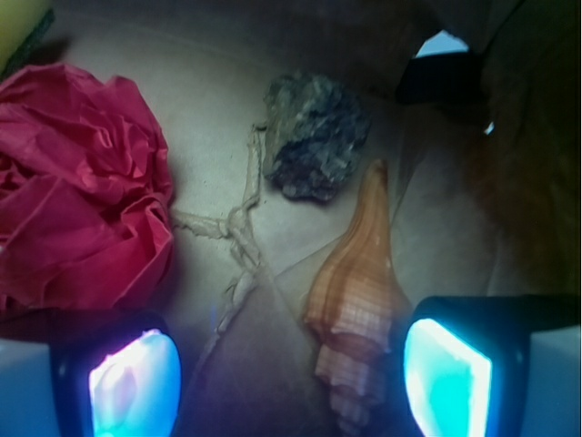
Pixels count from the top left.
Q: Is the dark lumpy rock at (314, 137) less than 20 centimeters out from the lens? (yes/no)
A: yes
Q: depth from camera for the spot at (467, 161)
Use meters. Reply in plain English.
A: Along the camera's viewing axis, the spot at (467, 161) is 0.097 meters out.
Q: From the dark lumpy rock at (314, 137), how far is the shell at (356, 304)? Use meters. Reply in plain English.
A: The distance of the dark lumpy rock at (314, 137) from the shell at (356, 304) is about 0.047 meters.
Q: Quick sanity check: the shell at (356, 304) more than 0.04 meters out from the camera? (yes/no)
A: yes
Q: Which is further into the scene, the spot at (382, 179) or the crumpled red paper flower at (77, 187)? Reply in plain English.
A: Between the spot at (382, 179) and the crumpled red paper flower at (77, 187), the greater distance from the camera belongs to the spot at (382, 179).
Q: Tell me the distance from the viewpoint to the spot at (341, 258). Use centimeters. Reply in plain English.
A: The z-distance from the camera to the spot at (341, 258) is 9.4 centimeters.
